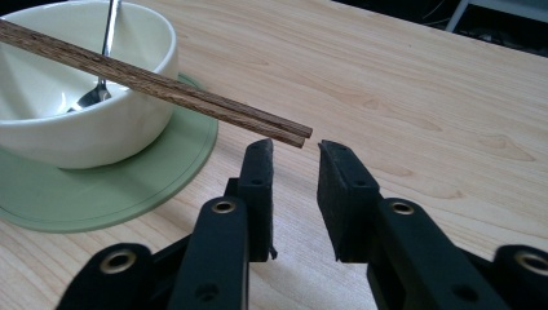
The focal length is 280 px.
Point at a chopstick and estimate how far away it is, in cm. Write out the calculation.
Position in the image: (132, 76)
Edges: (149, 95), (156, 74)
Size in the image = sqrt((156 - 149)^2 + (95 - 74)^2) = 22 px
Real size: about 1.1 cm
Depth = focal length * real size / size in the image = 280 * 1.1 / 22 = 14.0 cm
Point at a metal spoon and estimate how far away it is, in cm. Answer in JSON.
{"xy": [97, 94], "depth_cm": 18.5}
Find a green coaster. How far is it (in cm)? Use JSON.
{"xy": [56, 200], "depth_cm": 16.7}
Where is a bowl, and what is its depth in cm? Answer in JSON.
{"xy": [85, 138], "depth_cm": 13.6}
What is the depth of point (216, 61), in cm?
27.2
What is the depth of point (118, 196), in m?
0.170
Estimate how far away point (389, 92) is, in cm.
25.2
